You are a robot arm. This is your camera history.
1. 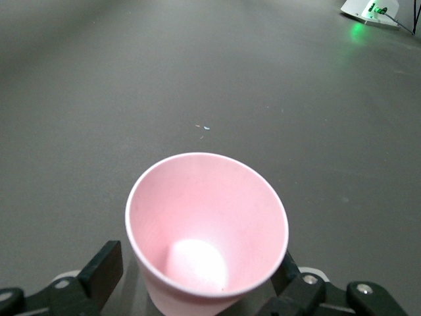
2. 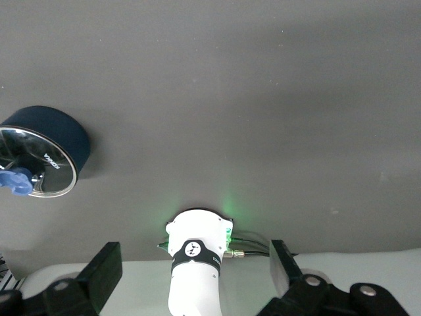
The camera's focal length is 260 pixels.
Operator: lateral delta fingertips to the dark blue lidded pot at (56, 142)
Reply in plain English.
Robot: It's 263mm left.
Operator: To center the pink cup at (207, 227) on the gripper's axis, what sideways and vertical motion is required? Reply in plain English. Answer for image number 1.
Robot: Translate 7mm right and 18mm up.
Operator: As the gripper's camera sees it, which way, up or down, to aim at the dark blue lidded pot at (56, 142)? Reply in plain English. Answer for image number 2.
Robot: That's a move up.
